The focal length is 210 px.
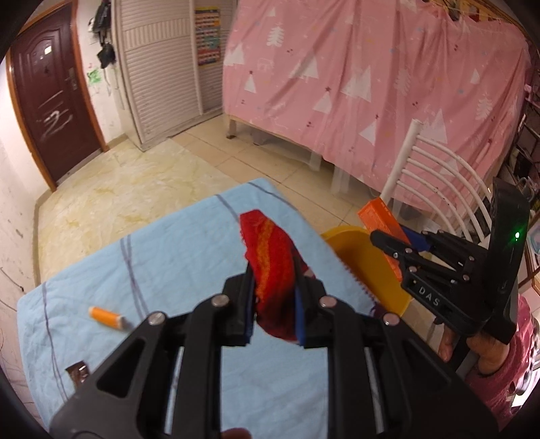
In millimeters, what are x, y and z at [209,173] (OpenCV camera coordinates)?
(-490, -309, 1526)

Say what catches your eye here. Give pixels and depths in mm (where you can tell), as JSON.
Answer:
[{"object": "table", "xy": [189, 243], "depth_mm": 255}, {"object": "orange spool", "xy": [104, 315]}, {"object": "fuzzy red sock", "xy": [275, 266], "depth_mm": 95}]

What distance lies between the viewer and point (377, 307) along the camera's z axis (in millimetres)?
207

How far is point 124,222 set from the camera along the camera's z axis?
1180 millimetres

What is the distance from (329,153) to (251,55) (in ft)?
3.055

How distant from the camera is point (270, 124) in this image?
1453 millimetres

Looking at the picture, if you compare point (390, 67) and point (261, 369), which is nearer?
point (261, 369)

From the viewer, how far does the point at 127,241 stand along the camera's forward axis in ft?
0.805

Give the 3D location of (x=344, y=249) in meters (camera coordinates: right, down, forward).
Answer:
(0.167, 0.084, 0.462)

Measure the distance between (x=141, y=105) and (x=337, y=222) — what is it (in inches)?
75.63

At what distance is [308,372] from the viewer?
160 mm

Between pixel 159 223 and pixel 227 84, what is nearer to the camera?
pixel 159 223

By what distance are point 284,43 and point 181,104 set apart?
1260mm

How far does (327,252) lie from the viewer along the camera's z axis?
0.257m

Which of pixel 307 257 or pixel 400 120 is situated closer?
pixel 307 257

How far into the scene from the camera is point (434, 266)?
0.128m

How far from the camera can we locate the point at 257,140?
1774 millimetres

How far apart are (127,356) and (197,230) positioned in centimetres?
23.1
